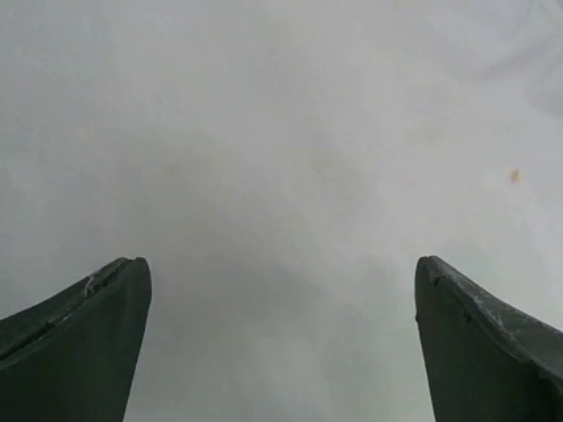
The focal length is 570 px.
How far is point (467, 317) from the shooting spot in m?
0.102

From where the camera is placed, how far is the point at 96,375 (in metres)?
0.114

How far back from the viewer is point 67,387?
0.101 meters

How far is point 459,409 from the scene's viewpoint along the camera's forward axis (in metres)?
0.108

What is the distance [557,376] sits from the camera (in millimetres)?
72

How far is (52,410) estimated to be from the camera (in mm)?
96

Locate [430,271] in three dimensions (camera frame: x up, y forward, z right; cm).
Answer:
(-1.4, 13.4, 3.5)

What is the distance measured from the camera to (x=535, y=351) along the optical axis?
0.083 metres

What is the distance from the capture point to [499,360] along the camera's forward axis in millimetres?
86

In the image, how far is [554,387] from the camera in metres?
0.067
